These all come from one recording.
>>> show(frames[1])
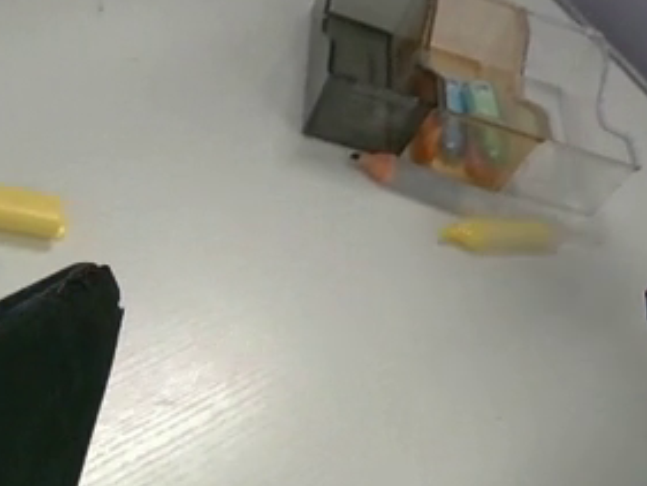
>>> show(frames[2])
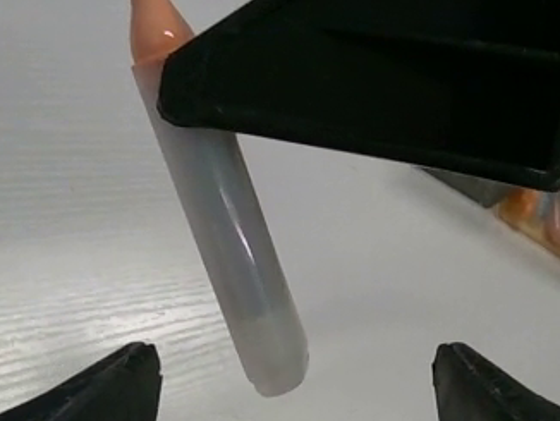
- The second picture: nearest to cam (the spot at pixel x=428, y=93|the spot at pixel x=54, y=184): The spot at pixel x=428, y=93.
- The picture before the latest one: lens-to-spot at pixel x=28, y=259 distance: 19.6 inches.
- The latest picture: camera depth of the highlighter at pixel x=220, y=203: 5.5 inches.
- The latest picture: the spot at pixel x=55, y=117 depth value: 13.2 inches.
